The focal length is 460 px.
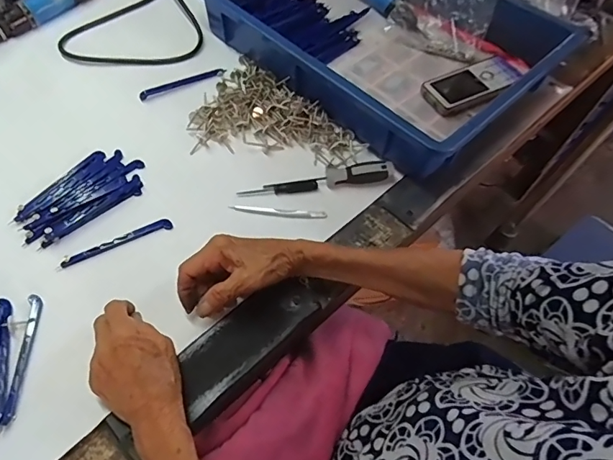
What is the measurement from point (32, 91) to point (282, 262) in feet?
1.489

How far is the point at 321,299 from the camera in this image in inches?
18.29

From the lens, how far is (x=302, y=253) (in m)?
0.429

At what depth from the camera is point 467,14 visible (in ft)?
2.154

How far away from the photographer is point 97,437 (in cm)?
37.6

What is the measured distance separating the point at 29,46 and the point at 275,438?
0.641 meters

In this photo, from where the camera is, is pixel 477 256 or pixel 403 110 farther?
pixel 403 110

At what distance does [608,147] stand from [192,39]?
1412 mm

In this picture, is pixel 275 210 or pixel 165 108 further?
pixel 165 108

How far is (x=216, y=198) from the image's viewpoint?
0.523 m

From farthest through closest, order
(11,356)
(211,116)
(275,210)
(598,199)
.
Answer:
(598,199), (211,116), (275,210), (11,356)

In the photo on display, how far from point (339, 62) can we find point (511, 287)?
0.401 meters

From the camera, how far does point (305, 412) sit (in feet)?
1.442

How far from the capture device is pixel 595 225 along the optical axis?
1.217 metres

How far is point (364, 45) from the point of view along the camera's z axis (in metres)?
0.683

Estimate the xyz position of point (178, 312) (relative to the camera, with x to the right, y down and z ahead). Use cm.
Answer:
(-12.6, 8.1, 43.8)

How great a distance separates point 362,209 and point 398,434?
24.6 cm

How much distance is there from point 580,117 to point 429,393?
3.221ft

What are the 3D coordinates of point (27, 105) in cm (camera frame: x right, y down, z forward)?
(-37.9, -17.0, 58.4)

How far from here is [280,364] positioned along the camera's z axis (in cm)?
48.9

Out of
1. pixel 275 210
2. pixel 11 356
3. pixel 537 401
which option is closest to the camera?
pixel 537 401

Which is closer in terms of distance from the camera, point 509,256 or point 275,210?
point 509,256

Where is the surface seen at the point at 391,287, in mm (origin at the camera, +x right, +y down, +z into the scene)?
(78, 54, 440)
